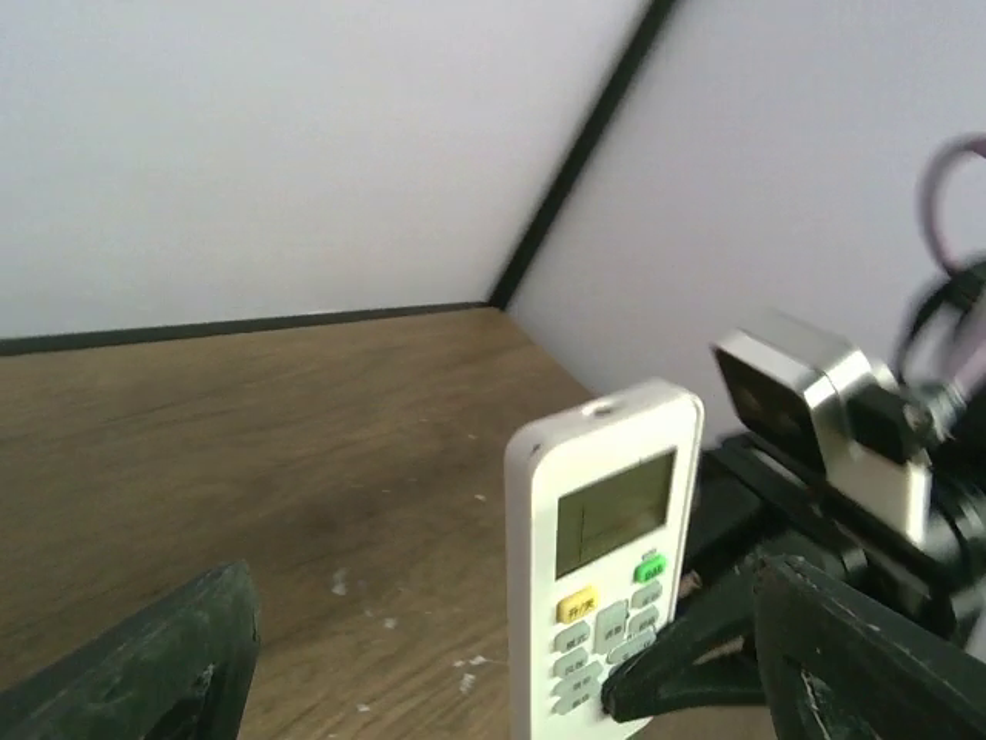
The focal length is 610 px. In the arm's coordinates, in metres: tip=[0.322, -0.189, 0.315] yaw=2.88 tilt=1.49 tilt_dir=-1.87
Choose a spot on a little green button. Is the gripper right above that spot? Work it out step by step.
Little green button: at (649, 569)
Where the gripper would land: below the picture
Offset right in the picture: about 0.060 m
Offset up in the picture: about 0.054 m
Picture right, in the arm's axes = (cos(yaw), sin(yaw)) = (cos(2.88), sin(2.88)) = (-0.966, 0.259)
Picture up, in the arm's axes = (-sin(yaw), cos(yaw)) = (-0.259, -0.966)
Move = offset right * picture right + offset up * picture up = 0.060 * (-0.966, 0.259) + 0.054 * (-0.259, -0.966) = (-0.072, -0.037) m
New position = tip + move = (0.322, -0.189) + (-0.072, -0.037) = (0.250, -0.226) m
Length of the move = sqrt((-0.072)^2 + (-0.037)^2) = 0.081 m
Lined up (within 0.02 m)? 0.081 >= 0.02, so no
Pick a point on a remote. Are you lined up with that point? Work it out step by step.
Remote: at (601, 474)
Where the gripper would land: below the picture
Offset right in the picture: about 0.027 m
Offset up in the picture: about 0.047 m
Picture right, in the arm's axes = (cos(yaw), sin(yaw)) = (cos(2.88), sin(2.88)) = (-0.966, 0.259)
Picture up, in the arm's axes = (-sin(yaw), cos(yaw)) = (-0.259, -0.966)
Move = offset right * picture right + offset up * picture up = 0.027 * (-0.966, 0.259) + 0.047 * (-0.259, -0.966) = (-0.038, -0.038) m
New position = tip + move = (0.322, -0.189) + (-0.038, -0.038) = (0.284, -0.227) m
Length of the move = sqrt((-0.038)^2 + (-0.038)^2) = 0.054 m
Lined up (within 0.02 m)? 0.054 >= 0.02, so no
